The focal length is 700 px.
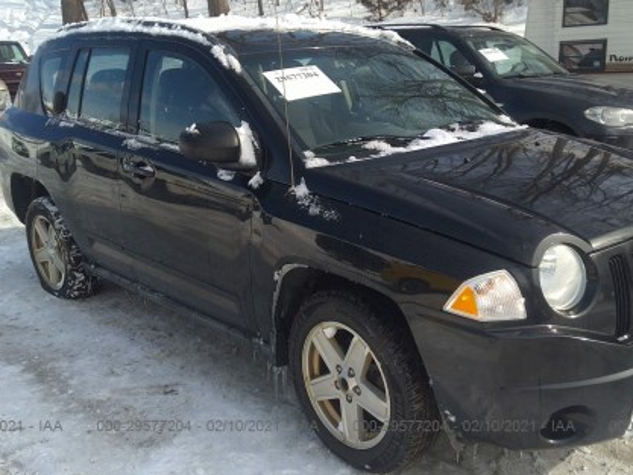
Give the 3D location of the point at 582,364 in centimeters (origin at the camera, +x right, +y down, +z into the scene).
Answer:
(92, 44, 240)

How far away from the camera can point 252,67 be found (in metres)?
3.47

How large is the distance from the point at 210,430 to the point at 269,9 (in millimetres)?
28091

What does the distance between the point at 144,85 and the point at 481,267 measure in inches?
94.5

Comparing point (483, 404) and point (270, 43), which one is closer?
point (483, 404)

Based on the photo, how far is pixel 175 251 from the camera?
374cm

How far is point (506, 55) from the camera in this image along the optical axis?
818 cm

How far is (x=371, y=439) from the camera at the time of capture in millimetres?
2913

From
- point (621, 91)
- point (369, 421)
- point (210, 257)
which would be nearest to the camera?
point (369, 421)

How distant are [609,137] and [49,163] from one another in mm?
5152

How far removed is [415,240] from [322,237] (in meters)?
0.44

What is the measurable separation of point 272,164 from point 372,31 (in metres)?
1.73

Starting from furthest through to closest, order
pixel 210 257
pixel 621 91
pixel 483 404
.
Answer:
pixel 621 91 → pixel 210 257 → pixel 483 404

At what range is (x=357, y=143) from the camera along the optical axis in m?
3.30

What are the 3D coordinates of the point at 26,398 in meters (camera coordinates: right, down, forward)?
(-1.53, 0.85, 3.77)

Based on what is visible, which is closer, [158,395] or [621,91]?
[158,395]

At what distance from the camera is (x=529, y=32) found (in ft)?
44.2

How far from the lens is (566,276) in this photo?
248 cm

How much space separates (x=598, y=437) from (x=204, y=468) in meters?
1.65

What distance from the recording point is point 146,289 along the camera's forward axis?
413 cm

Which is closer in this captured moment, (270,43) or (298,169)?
(298,169)

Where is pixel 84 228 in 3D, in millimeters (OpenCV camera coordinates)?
(-1510, -59, 4624)

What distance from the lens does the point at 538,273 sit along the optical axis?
2.40 metres
